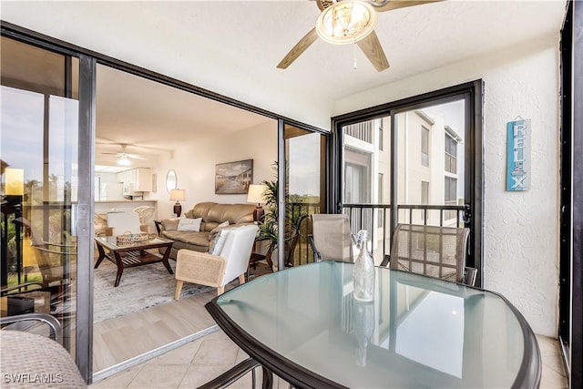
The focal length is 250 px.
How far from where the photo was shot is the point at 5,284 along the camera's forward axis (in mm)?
1423

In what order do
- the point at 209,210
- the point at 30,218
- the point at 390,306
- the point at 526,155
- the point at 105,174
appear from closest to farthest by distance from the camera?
the point at 390,306 < the point at 30,218 < the point at 526,155 < the point at 209,210 < the point at 105,174

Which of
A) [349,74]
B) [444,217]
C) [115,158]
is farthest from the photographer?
[115,158]

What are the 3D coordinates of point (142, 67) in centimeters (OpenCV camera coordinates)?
(-110, -93, 185)

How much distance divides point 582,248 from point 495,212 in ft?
3.15

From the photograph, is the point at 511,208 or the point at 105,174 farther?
the point at 105,174

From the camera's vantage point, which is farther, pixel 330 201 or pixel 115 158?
pixel 115 158

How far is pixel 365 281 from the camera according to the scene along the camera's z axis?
4.14 feet

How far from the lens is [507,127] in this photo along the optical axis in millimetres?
2281

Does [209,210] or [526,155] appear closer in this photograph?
[526,155]

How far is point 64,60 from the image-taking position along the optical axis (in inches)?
62.1

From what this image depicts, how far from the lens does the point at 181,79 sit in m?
2.08

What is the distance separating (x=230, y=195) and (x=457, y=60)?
174 inches

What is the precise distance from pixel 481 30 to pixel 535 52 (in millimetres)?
575

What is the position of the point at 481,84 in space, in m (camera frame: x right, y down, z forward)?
(1.81, -1.05, 2.38)

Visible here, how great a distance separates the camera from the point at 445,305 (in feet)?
3.99

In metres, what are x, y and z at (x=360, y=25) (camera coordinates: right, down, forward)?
(0.37, -0.91, 1.35)

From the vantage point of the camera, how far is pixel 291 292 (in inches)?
54.0

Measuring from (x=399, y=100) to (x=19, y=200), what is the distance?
342cm

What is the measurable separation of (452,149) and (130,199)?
30.6 ft

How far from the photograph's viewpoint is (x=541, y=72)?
7.00 ft

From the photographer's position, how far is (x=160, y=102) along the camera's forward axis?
150 inches

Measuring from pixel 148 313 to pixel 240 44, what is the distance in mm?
2718
